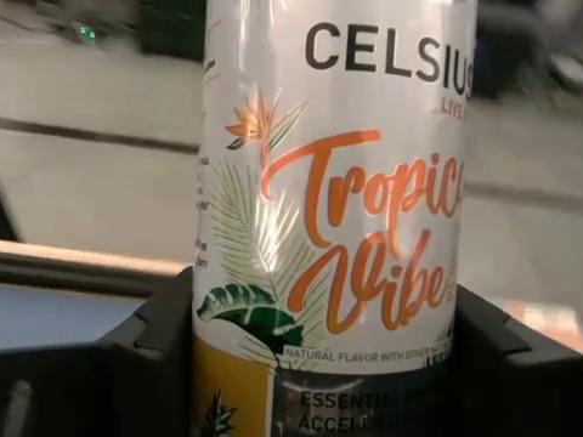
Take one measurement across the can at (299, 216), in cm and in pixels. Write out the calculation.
True size: about 5.3 cm
Endpoints: (198, 211), (458, 224)
Size in pixels = sqrt((458 - 198)^2 + (224 - 211)^2) = 260 px
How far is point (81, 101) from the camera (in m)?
1.895
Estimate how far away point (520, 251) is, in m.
1.643
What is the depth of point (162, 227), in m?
1.420
